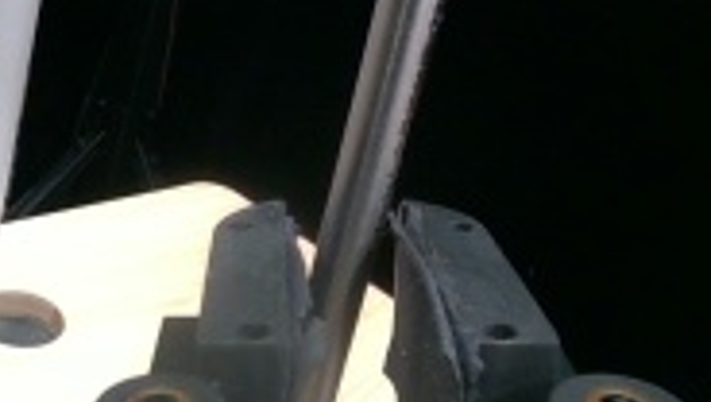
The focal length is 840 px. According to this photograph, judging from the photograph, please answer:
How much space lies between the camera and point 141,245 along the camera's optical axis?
0.548 meters

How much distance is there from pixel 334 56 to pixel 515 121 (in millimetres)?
322

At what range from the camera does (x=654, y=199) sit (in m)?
1.163

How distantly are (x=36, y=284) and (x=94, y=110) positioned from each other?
107.5 centimetres

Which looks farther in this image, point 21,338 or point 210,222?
point 210,222

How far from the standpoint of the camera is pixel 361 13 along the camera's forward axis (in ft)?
4.407

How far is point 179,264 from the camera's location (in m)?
0.547

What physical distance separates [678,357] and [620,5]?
47.7cm

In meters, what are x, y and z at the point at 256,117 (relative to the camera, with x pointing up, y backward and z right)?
(0.146, -1.476, -0.177)

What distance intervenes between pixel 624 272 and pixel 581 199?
0.380ft

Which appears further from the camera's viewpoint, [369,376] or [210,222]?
[210,222]

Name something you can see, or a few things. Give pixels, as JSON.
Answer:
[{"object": "shank", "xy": [392, 83]}]

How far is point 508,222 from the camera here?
1.277m

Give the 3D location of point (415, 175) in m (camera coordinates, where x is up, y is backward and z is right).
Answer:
(0.039, -1.342, 0.090)

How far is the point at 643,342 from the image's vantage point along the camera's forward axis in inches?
47.31

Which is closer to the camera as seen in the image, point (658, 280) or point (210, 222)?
point (210, 222)

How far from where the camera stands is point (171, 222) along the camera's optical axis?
59.0cm

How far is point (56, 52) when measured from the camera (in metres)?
1.361
